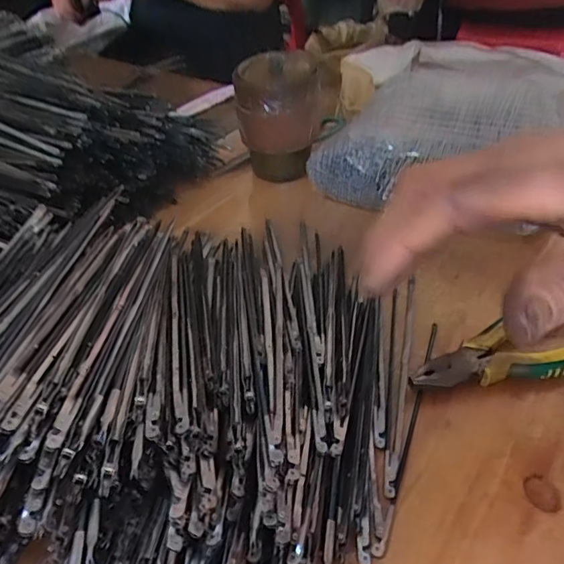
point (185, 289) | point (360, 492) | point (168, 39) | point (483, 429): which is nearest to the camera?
point (360, 492)

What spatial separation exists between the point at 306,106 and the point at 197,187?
0.142 metres

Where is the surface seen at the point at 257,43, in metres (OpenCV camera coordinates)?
(-0.050, -0.485, 1.001)

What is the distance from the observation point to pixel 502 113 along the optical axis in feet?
1.555

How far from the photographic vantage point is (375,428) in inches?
11.81

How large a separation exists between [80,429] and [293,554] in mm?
115

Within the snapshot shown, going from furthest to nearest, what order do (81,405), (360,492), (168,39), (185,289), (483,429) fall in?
(168,39) → (185,289) → (483,429) → (360,492) → (81,405)

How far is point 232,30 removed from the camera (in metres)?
0.998

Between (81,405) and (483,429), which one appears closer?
(81,405)

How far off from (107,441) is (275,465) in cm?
8.0

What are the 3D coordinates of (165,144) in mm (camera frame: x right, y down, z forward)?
(-119, -140, 501)

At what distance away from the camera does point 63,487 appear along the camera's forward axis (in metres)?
0.225

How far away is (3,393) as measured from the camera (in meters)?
0.222

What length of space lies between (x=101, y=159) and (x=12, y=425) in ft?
0.942

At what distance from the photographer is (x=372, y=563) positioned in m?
0.247

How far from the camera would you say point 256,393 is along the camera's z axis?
27.8cm

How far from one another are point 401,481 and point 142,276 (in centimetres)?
20.3

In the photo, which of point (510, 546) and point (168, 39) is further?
point (168, 39)

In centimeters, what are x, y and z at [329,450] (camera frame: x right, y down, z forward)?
(2.6, 9.1, 26.8)

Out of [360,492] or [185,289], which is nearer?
[360,492]

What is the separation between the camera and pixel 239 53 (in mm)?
1023

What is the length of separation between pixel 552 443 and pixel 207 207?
36.2 centimetres

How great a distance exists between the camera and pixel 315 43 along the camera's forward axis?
1.972 m
